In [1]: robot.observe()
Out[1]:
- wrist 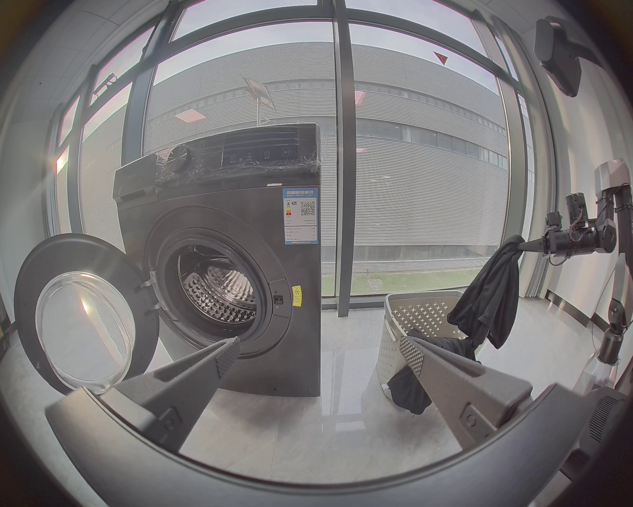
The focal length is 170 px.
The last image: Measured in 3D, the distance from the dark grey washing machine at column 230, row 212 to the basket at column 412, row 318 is 75.1 cm.
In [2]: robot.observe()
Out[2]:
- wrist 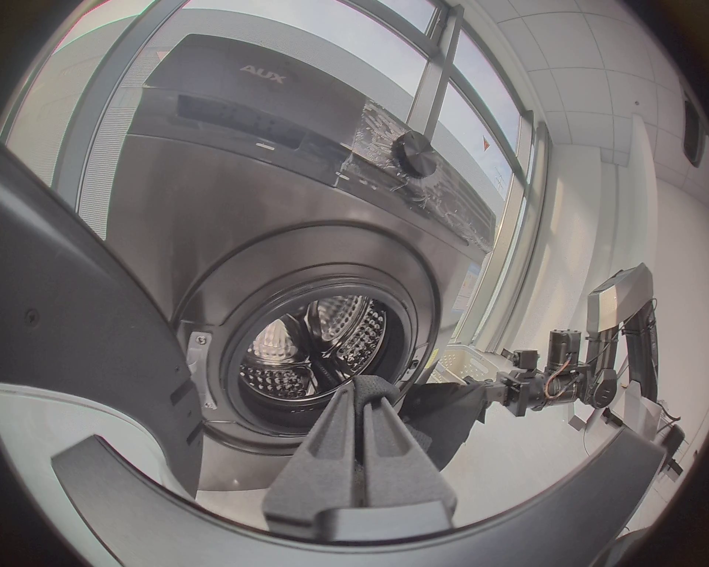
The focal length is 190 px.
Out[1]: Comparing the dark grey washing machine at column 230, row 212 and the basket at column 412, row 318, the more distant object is the basket.
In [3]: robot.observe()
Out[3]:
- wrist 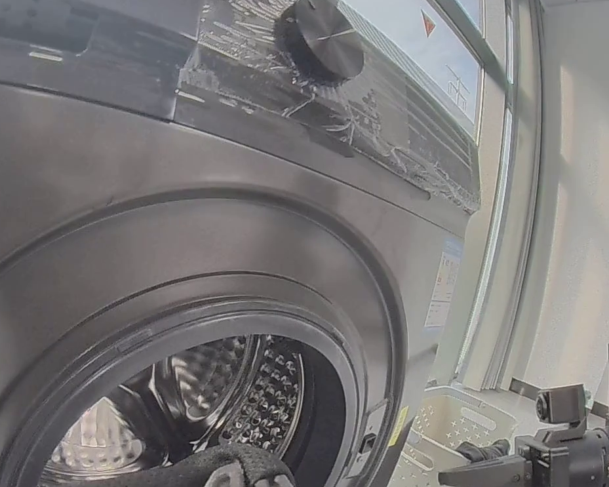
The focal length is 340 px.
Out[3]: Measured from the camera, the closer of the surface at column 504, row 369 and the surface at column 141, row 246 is the surface at column 141, row 246.
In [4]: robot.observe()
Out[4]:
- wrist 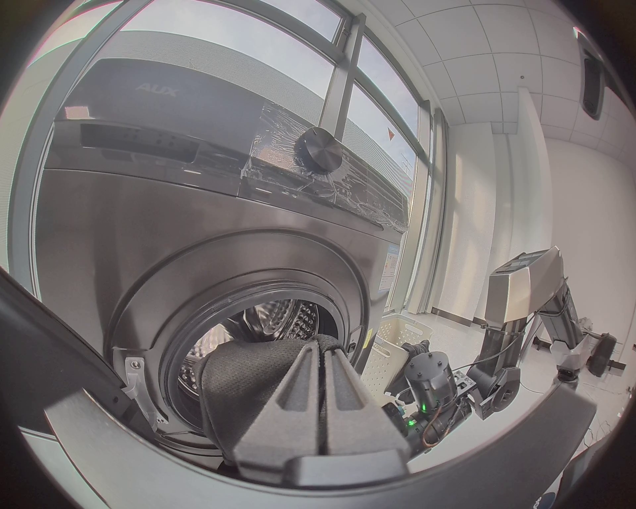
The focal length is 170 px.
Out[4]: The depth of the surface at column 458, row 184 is 186.2 cm.
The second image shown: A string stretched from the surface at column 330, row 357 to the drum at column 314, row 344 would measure 7.3 cm.
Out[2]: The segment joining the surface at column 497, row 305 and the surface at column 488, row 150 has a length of 154.2 cm.
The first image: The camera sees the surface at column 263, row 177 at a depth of 30.1 cm.
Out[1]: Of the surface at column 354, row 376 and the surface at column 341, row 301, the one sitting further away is the surface at column 341, row 301.
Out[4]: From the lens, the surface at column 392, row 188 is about 33.6 cm away.
